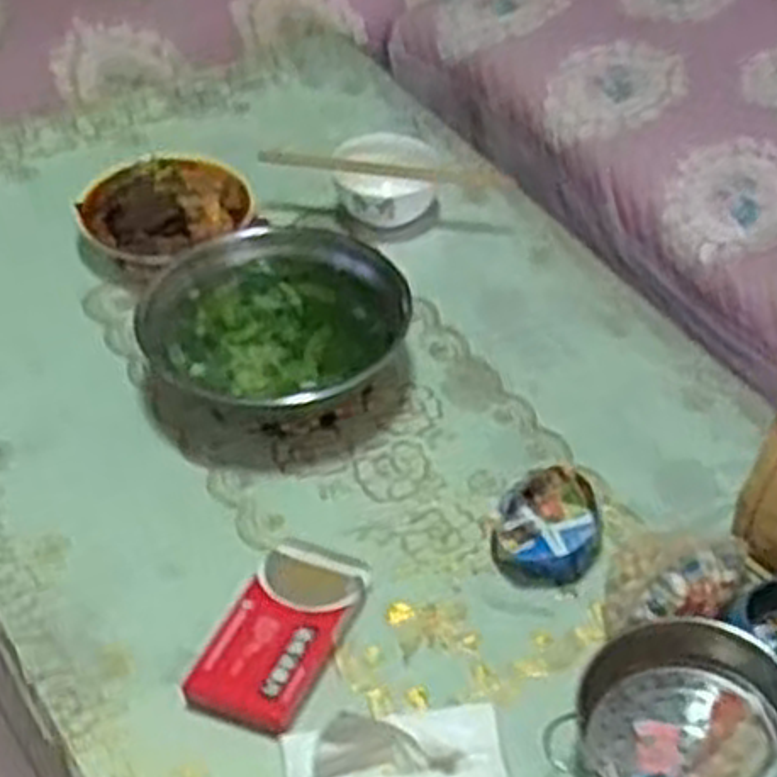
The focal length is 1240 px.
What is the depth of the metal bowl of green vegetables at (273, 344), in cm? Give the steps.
Opposite edges: (133, 320), (413, 320)
Actual size ≈ 26.1 cm
Apparent size = 413 - 133 = 280 px
Distance = focal length · actual size / apparent size = 1240 · 26.1 / 280 = 115.6 cm
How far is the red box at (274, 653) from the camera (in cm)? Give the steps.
Opposite edges: (329, 553), (224, 721)
Actual size ≈ 15.7 cm
Apparent size = √((329 - 224)² + (721 - 553)²) = 198 px
Distance = focal length · actual size / apparent size = 1240 · 15.7 / 198 = 98.3 cm
